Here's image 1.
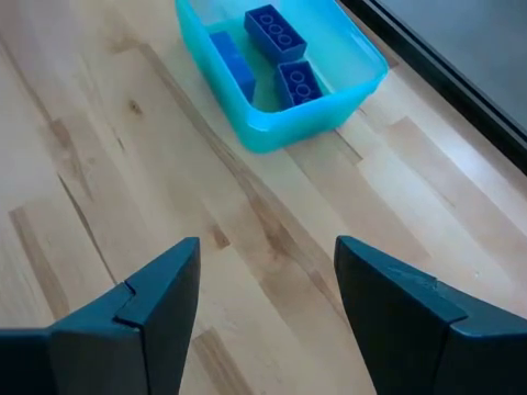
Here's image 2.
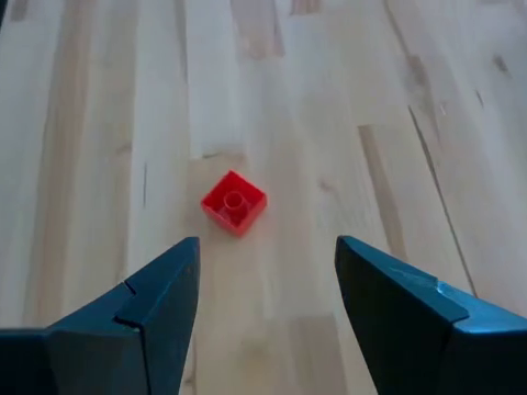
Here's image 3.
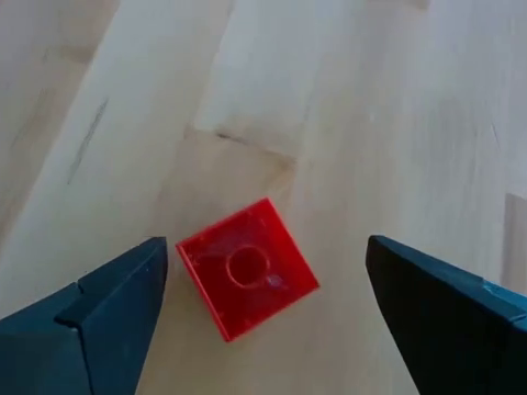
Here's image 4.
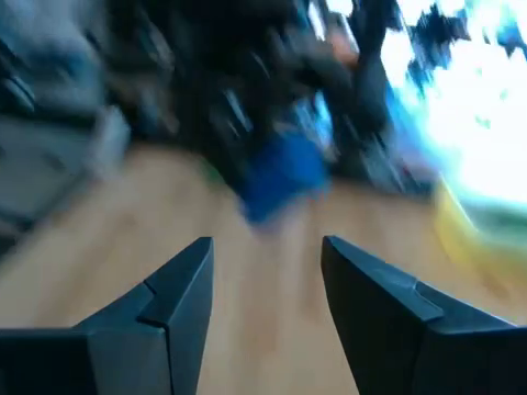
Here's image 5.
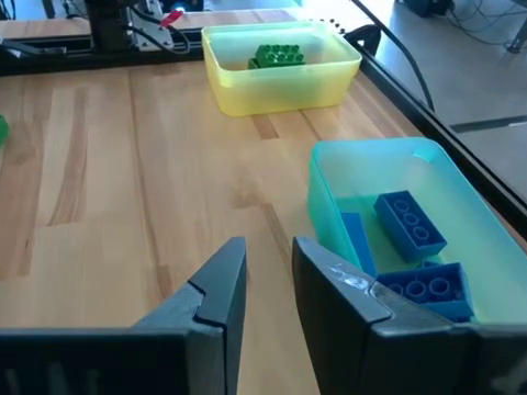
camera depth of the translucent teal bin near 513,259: 26.5 cm.
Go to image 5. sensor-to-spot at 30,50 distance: 45.9 cm.
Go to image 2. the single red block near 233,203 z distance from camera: 24.1 cm.
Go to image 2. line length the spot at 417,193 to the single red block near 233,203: 12.9 cm.
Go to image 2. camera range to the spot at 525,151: 26.8 cm.
